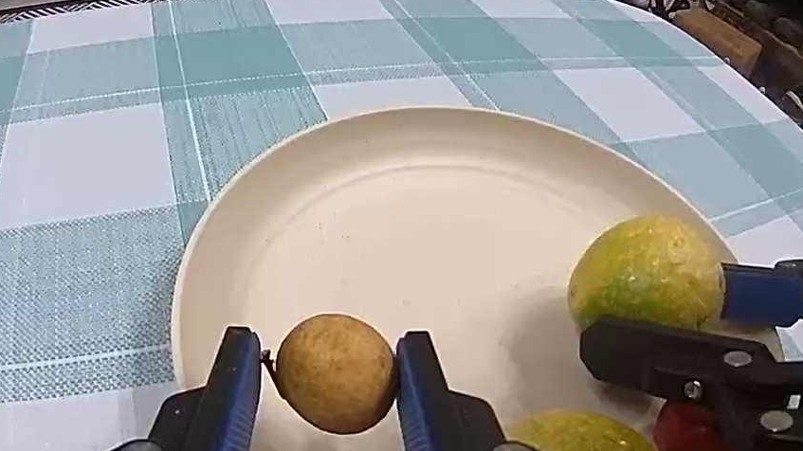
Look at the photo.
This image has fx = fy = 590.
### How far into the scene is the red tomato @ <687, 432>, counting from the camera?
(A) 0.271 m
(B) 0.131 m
(B)

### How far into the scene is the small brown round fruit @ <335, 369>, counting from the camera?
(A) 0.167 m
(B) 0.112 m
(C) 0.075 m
(B)

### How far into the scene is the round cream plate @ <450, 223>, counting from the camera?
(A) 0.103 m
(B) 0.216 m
(B)

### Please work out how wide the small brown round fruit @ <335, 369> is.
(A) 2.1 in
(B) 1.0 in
(B)

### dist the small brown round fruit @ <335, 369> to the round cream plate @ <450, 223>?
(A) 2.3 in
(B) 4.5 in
(B)

